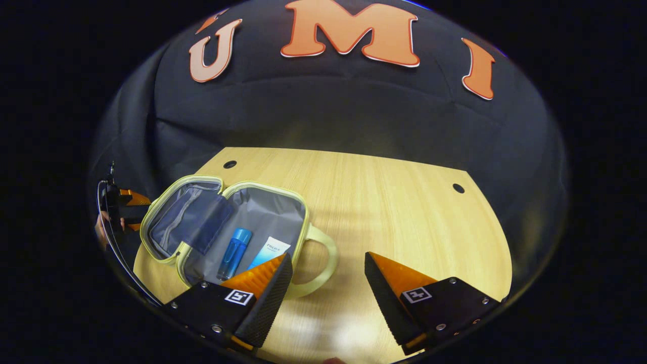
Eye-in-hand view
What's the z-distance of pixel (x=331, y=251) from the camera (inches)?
around 11.5 inches
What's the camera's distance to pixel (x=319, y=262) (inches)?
around 11.0 inches
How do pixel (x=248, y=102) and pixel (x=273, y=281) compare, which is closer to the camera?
pixel (x=273, y=281)
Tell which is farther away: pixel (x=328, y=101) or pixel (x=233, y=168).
pixel (x=233, y=168)
